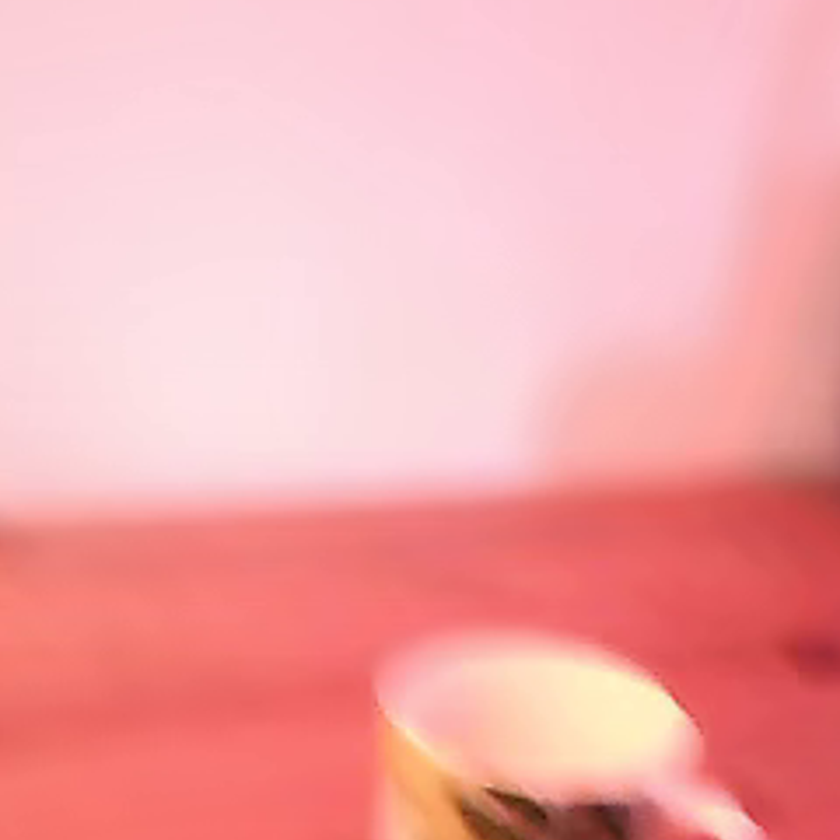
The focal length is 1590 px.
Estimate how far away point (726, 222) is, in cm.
80.6
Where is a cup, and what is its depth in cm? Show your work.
Pixel: (484, 792)
Edges: (376, 820), (750, 820)
Apparent span = 750 − 376 = 374 px
Real span ≈ 10.0 cm
Depth = focal length × real span / apparent span = 1590 × 10.0 / 374 = 42.5 cm
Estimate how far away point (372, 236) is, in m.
0.763
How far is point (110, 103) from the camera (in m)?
0.706
